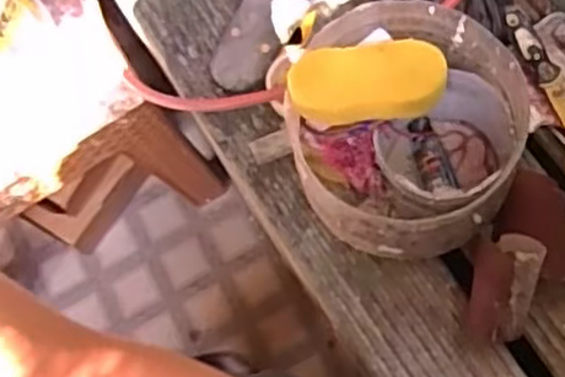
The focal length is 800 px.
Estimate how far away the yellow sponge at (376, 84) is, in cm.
79.5
